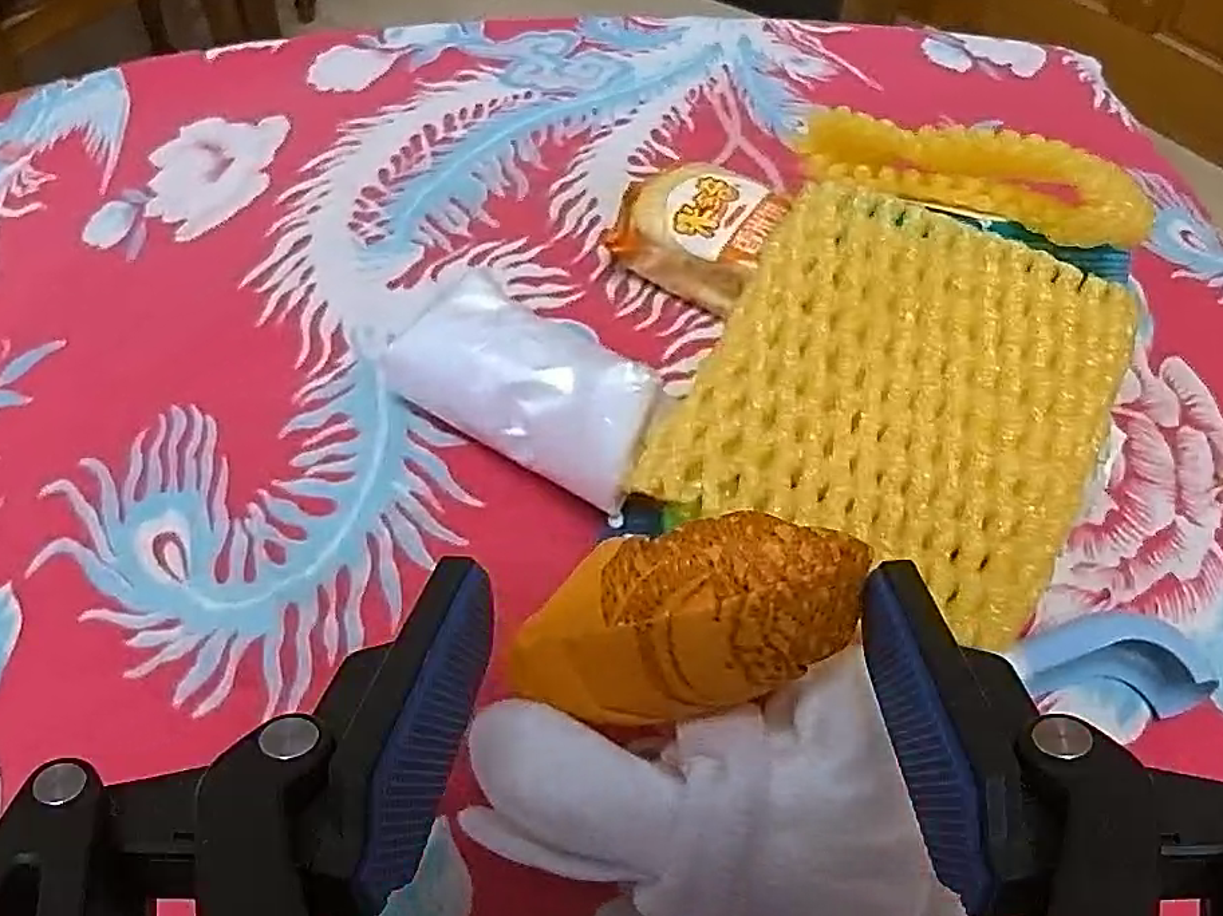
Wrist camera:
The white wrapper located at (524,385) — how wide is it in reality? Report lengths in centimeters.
3.3 centimeters
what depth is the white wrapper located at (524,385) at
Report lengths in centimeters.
17.9 centimeters
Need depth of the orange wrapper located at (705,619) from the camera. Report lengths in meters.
0.115 meters
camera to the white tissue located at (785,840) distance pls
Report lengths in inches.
4.3 inches
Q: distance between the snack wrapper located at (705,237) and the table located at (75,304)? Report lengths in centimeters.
20.7 centimeters
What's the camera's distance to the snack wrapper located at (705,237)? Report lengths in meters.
0.224 meters
